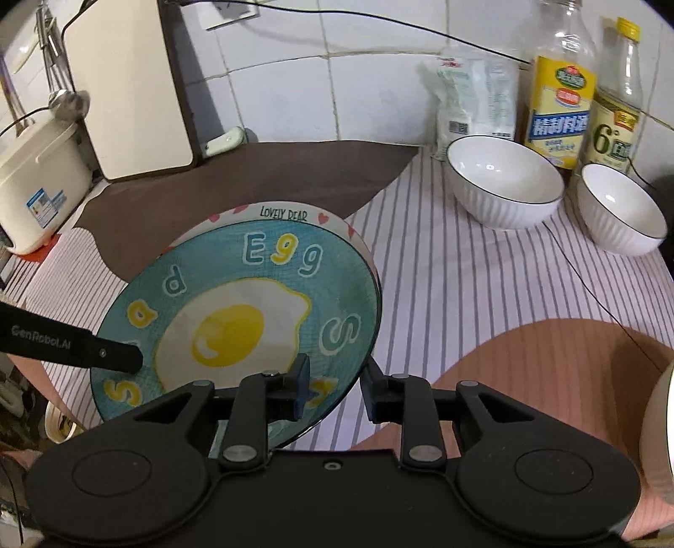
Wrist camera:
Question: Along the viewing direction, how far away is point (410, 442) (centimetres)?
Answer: 6.1 cm

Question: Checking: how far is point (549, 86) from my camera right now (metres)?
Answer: 0.217 m

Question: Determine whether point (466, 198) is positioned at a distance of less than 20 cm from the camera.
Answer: nope

